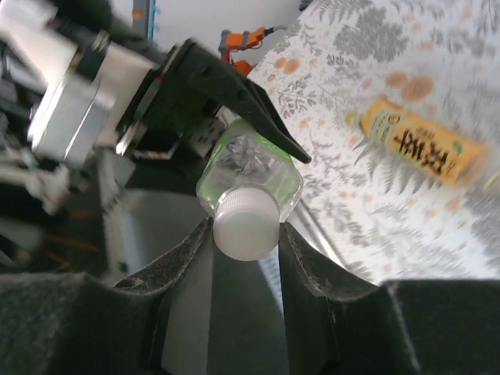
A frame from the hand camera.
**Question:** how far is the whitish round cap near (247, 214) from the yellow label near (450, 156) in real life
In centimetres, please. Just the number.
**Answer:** 33.2

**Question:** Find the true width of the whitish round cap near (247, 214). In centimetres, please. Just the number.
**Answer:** 3.0

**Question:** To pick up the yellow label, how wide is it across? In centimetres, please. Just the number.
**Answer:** 5.9

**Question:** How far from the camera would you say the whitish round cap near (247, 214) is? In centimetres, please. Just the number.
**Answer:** 13.8

